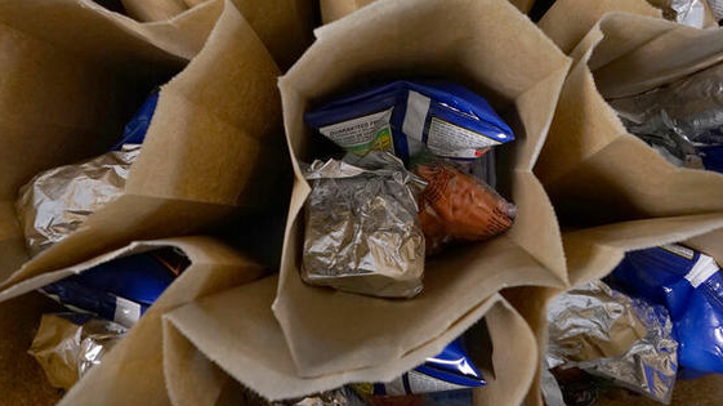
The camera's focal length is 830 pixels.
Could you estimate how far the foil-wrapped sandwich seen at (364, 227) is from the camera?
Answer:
Roughly 47.0 cm.
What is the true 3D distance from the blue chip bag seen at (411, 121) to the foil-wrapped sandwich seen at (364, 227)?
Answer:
~7.2 cm
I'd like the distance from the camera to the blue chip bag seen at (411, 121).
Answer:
Estimated at 50.0 cm.
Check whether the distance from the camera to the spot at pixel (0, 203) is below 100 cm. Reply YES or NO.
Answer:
YES.
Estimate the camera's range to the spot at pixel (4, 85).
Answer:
Close to 47.6 cm.
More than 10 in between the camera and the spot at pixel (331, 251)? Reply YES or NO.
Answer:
YES.
